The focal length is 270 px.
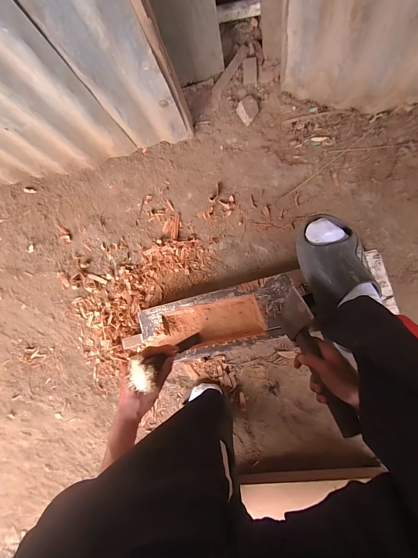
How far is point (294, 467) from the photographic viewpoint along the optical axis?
0.627m

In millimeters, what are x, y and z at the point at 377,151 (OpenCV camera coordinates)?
(382, -289, 613)

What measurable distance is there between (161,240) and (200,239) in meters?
0.099

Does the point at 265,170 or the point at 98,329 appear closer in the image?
the point at 265,170

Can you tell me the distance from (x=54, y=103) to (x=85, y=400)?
2.213ft

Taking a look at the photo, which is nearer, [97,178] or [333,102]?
[333,102]

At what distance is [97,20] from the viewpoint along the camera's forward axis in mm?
366

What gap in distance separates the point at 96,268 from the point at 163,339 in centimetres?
27.0

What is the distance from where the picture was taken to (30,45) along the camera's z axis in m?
0.374

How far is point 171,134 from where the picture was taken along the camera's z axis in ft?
2.056

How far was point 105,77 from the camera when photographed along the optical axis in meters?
0.448

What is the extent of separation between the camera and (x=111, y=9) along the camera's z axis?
1.144 ft

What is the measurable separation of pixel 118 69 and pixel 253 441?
80.2 centimetres

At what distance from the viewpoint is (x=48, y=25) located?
1.167ft

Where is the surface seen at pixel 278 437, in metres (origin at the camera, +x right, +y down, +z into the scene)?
(0.166, 0.376, 0.646)

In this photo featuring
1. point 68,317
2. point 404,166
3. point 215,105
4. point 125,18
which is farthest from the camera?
point 68,317

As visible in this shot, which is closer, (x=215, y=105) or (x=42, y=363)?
(x=215, y=105)

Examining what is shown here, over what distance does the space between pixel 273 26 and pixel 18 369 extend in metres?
1.024

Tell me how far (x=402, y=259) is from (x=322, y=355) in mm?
314

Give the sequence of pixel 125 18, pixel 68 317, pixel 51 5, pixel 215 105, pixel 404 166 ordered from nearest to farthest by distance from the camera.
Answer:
pixel 51 5 < pixel 125 18 < pixel 404 166 < pixel 215 105 < pixel 68 317

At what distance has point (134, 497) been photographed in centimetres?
34.9

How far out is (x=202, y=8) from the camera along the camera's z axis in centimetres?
48.7

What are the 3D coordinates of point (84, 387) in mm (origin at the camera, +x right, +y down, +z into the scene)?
(-328, 288, 717)
